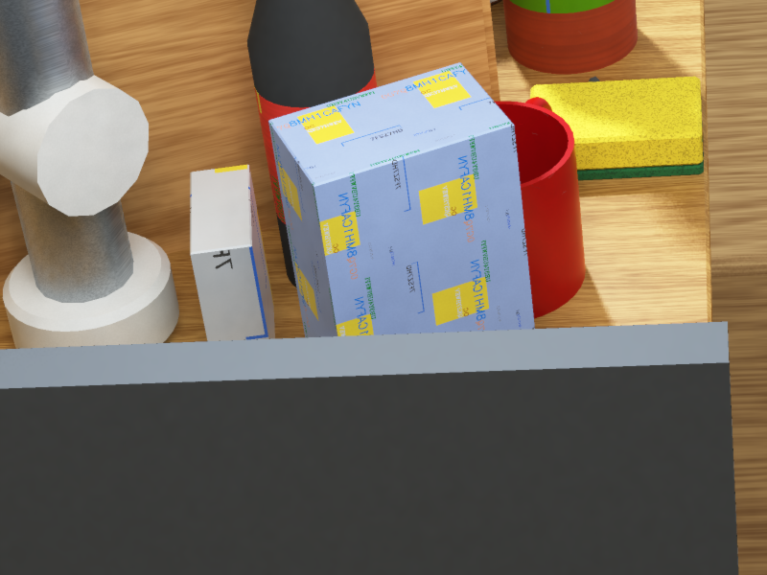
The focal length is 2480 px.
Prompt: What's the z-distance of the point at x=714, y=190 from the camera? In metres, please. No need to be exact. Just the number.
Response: 2.4

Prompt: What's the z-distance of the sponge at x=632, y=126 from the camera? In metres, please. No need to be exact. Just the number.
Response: 1.3

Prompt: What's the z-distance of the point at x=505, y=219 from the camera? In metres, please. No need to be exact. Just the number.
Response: 1.1

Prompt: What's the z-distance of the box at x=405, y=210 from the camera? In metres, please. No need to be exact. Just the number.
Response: 1.1

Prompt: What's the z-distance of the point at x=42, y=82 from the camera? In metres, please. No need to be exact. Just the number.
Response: 1.2

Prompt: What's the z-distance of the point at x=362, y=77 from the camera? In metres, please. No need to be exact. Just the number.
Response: 1.2

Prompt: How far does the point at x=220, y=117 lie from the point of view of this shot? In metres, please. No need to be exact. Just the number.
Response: 1.3

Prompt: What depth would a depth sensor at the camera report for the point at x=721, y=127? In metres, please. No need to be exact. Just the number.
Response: 2.5

